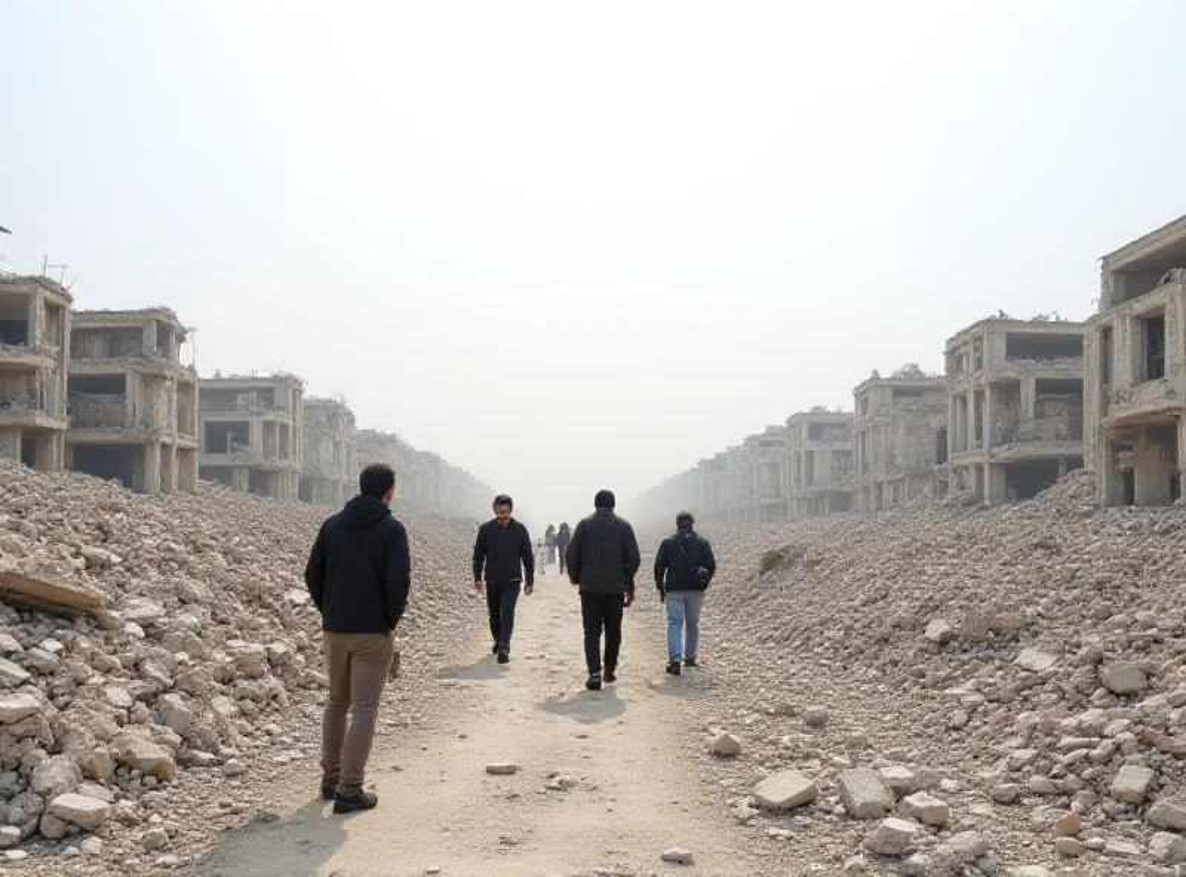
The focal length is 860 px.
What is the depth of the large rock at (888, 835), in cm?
466.8
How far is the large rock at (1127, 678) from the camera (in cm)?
644.1
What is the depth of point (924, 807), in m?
4.99
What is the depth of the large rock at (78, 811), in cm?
492.2
